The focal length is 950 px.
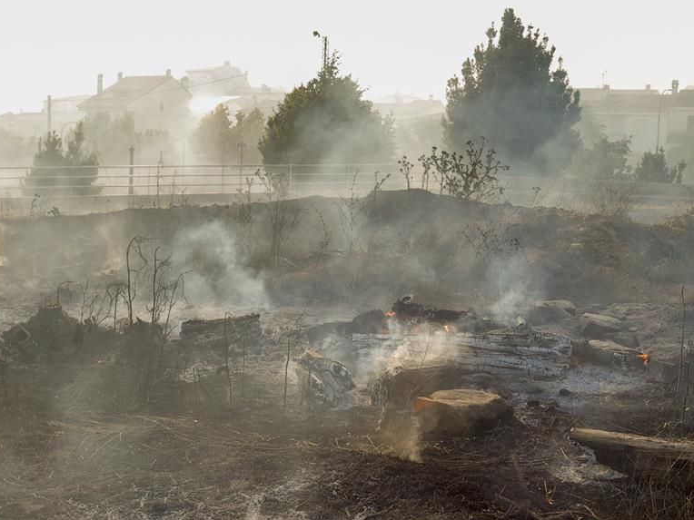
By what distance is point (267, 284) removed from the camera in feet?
48.7

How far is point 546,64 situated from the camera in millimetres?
32142

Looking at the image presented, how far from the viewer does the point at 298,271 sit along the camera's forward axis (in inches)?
600

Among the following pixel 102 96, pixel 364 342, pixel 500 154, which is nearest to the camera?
pixel 364 342

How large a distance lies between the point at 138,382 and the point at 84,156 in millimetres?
20129

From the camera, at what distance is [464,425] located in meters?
7.40

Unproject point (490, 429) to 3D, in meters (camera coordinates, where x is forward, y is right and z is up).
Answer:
(7.54, 1.16, -1.36)

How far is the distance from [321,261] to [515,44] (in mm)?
18994

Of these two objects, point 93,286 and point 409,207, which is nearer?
point 93,286

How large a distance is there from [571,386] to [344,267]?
640cm

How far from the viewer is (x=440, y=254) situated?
1567 centimetres

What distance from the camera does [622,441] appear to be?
665cm

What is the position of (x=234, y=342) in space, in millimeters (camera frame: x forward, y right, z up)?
(10768, -1262, -939)

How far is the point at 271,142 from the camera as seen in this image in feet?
95.4

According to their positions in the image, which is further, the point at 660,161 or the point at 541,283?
the point at 660,161

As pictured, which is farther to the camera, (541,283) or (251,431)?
(541,283)

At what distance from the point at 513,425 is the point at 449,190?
39.9 feet

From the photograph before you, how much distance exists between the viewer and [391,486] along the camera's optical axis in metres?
6.43

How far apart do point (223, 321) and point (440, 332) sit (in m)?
2.50

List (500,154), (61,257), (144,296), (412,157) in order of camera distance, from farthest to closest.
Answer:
(412,157) → (500,154) → (61,257) → (144,296)

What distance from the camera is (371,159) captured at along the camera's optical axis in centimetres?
3164

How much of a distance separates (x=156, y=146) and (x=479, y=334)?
38.7 m

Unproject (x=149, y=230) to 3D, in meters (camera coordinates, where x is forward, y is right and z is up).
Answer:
(17.41, -3.57, 0.52)
